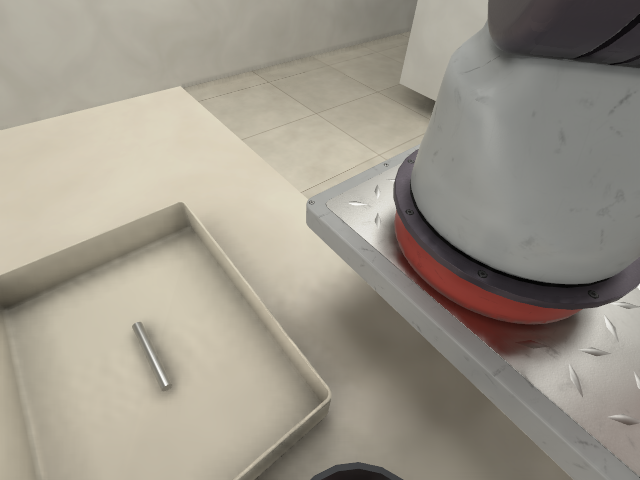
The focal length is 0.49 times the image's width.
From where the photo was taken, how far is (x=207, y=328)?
35.3cm

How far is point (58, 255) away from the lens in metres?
0.357

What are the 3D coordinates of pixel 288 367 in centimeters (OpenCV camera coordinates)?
(-3.2, 12.8, 32.9)

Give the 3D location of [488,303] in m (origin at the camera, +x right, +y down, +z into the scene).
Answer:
(0.110, 0.041, 0.214)

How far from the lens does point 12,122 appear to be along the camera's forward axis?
1922mm

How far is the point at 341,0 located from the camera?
279.4 cm

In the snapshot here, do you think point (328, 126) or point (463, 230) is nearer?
point (463, 230)

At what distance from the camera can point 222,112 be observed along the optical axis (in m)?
2.201

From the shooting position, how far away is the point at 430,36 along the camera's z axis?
1.978 metres

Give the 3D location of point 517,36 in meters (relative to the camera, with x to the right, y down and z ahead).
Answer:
(0.085, -0.088, 0.141)

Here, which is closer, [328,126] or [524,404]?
[524,404]

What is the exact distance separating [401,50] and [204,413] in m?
3.568

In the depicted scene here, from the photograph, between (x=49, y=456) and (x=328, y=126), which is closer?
(x=49, y=456)

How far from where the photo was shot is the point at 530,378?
198 millimetres

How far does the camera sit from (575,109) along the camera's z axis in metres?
0.152

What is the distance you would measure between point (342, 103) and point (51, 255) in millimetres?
2292

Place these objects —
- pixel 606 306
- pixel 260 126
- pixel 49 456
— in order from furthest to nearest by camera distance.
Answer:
pixel 260 126 → pixel 49 456 → pixel 606 306

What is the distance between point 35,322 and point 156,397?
16.7 cm

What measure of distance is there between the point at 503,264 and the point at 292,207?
339 mm

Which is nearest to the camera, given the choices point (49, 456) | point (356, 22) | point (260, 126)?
point (49, 456)

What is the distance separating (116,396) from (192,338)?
0.080 m

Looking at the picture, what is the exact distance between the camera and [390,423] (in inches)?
11.91

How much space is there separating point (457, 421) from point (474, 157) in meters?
0.257
